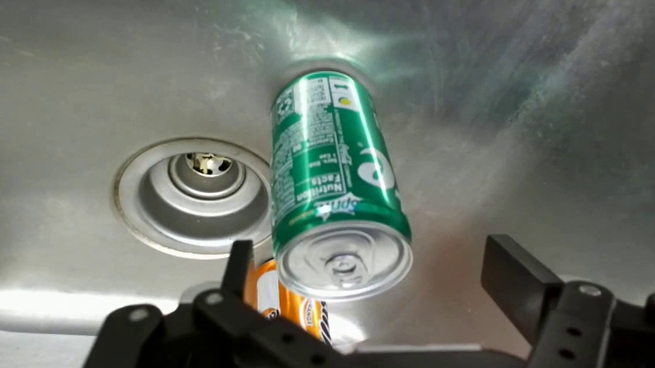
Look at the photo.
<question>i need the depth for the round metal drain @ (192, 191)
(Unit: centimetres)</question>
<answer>Roughly 33.3 centimeters</answer>
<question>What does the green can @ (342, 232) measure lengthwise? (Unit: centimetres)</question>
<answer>Roughly 11.3 centimeters</answer>
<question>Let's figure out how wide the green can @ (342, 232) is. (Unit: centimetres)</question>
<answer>Roughly 5.2 centimeters</answer>
